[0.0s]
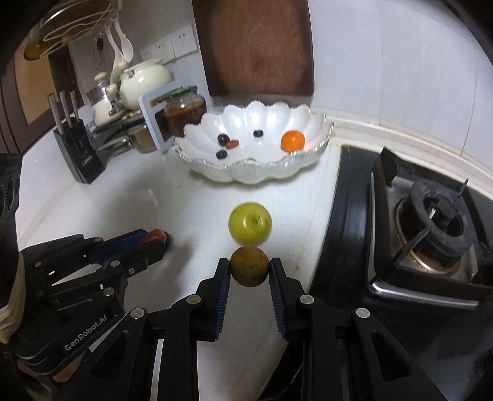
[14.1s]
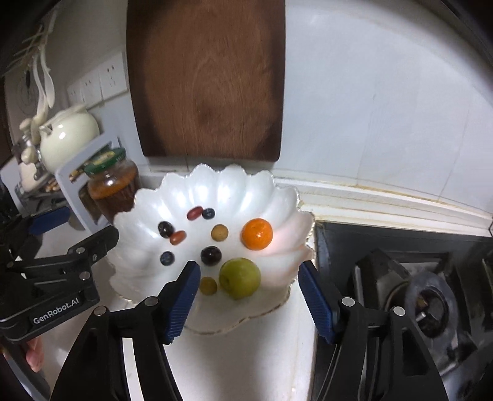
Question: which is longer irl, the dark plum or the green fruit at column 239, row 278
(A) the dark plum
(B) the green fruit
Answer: (B)

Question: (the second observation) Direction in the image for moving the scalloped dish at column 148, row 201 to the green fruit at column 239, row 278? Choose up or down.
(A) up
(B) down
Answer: (B)

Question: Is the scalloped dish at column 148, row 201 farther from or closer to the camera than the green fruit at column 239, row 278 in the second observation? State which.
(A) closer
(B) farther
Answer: (B)

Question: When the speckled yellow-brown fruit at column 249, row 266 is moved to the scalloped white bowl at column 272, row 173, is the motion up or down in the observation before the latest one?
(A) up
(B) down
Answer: (A)

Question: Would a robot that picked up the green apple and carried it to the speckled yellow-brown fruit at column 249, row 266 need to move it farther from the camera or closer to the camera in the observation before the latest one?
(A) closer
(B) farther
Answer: (A)

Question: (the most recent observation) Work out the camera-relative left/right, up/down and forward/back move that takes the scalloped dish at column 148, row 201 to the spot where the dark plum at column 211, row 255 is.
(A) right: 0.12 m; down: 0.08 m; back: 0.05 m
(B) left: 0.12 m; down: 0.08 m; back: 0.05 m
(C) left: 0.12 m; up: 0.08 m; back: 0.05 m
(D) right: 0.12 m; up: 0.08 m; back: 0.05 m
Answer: (A)

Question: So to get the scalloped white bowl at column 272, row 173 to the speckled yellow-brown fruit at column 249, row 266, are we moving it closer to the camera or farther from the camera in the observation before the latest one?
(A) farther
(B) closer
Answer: (B)

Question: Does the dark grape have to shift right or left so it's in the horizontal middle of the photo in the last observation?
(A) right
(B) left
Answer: (A)

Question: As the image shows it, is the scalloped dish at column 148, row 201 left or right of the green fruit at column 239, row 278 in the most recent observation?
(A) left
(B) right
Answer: (A)

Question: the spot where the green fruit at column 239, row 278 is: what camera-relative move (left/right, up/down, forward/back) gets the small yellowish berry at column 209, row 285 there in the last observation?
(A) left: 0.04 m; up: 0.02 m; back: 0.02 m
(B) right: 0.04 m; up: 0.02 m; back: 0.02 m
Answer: (B)

